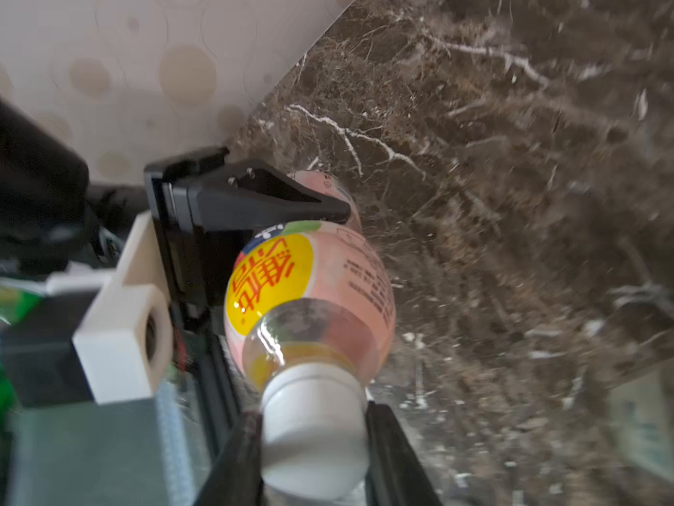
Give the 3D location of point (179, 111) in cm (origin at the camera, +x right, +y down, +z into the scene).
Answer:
(-31.2, -26.1, 61.6)

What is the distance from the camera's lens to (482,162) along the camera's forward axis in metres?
0.368

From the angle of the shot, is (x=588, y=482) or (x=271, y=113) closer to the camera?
(x=588, y=482)

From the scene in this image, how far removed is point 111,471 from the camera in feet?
1.551

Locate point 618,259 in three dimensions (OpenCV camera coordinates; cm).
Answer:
(23.2, 0.4, 28.7)

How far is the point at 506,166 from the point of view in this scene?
1.162 feet

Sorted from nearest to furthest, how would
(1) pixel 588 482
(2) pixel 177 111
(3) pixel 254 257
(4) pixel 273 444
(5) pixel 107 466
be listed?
(4) pixel 273 444
(3) pixel 254 257
(1) pixel 588 482
(5) pixel 107 466
(2) pixel 177 111

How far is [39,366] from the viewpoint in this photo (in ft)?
0.339

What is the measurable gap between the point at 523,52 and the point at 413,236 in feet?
0.791

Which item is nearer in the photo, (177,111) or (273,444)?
(273,444)

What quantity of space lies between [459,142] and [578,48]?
0.480ft

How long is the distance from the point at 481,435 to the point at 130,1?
2.305 ft

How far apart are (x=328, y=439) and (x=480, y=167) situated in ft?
1.143

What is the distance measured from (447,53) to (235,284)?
450 mm

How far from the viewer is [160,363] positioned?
0.127m

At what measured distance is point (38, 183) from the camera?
0.520 ft

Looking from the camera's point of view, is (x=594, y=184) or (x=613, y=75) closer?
(x=594, y=184)

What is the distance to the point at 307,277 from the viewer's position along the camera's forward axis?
11.5cm

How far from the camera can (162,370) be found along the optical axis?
0.418 feet

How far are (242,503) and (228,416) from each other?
1.297ft

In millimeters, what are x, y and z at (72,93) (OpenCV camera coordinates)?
(-447, -250, 510)

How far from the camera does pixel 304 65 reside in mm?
584

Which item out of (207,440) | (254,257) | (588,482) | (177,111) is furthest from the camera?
(177,111)
